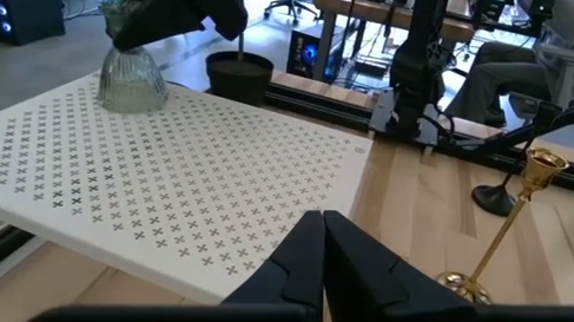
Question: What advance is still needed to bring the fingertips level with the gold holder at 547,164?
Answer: Approx. 20.9 centimeters.

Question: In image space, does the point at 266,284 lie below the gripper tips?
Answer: Yes.

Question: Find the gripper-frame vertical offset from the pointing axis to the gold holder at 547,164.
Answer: Move 5.5 centimeters down.

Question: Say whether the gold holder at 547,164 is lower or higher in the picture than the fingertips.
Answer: In the picture, the gold holder at 547,164 appears higher than the fingertips.

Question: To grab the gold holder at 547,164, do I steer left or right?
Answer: Right, that's it.

